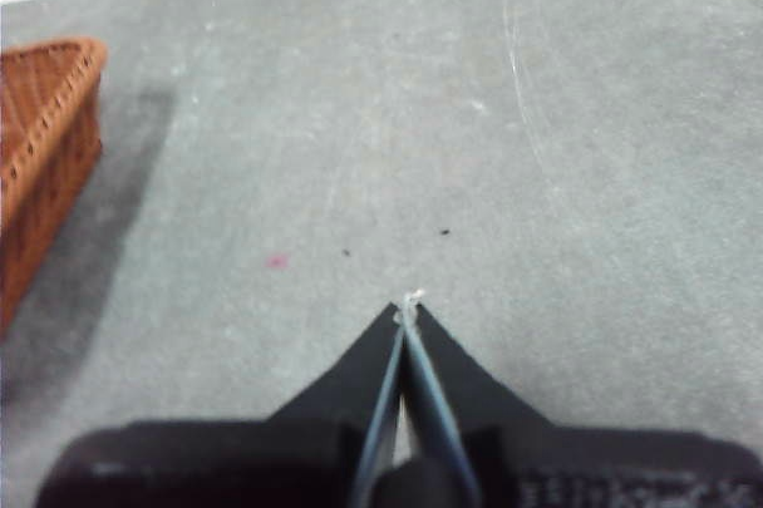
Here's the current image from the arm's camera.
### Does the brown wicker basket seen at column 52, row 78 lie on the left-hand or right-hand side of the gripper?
Left

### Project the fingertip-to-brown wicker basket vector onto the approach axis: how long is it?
Around 26.0 cm

